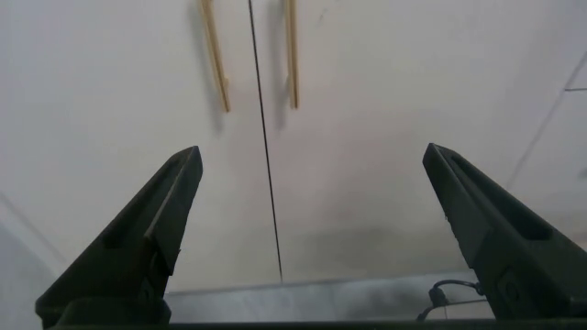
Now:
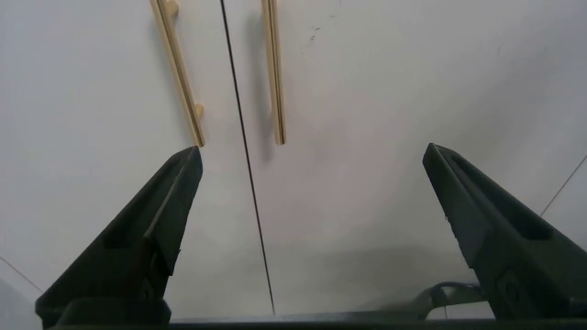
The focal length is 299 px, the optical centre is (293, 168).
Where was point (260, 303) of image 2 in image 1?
[267, 274]
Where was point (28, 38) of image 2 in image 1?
[92, 19]
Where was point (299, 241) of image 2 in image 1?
[305, 206]
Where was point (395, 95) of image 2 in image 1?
[386, 66]
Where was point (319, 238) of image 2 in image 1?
[322, 203]
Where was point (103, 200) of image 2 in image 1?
[134, 168]
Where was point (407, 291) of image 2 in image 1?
[400, 257]
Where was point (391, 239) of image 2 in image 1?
[385, 203]
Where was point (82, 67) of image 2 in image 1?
[131, 43]
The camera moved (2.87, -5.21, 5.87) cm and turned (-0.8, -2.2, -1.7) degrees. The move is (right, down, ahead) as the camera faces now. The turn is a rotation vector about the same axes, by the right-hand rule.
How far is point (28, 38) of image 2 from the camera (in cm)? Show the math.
Same point in image 1: (92, 19)
Lens distortion: too large to triangulate
Depth by eye ≈ 23.0 cm
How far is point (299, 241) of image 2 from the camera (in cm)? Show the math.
Same point in image 1: (305, 206)
Lens distortion: small
With the camera's turn undone = (305, 206) rotated by (0.8, 2.2, 1.7) degrees = (315, 202)
Parallax in y = 202 − 241 = -39 px
Pixels from centre = 202 − 168 = 34 px
Depth = (focal length × move down − pixels from centre × move ahead) / parallax = (299 × (-5.21) − 34 × 5.87) / (-39) = (-1557.79 − 199.58) / (-39) = -1757.37 / (-39) = 45.1 cm
